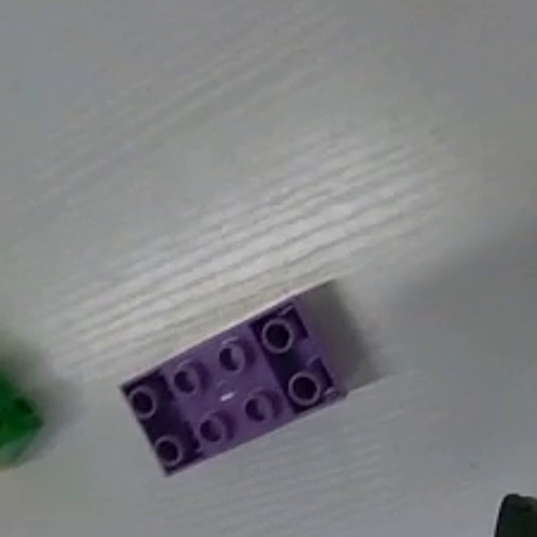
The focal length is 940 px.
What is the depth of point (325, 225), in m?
0.264
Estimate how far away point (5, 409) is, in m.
0.302
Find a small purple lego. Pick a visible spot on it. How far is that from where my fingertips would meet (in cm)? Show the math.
Where the fingertips would meet: pixel (234, 519), depth: about 14.9 cm
Small purple lego: pixel (242, 383), depth: about 26.5 cm
Forward = object depth - fingertip depth = 26.5 - 14.9 = 11.6 cm
Right of the fingertips: about -0.2 cm
Down from the fingertips: about -2.4 cm
Distance = sqrt(forward^2 + right^2 + down^2) = sqrt(11.6^2 + (-0.2)^2 + (-2.4)^2) = 11.8 cm
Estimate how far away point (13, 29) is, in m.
0.280
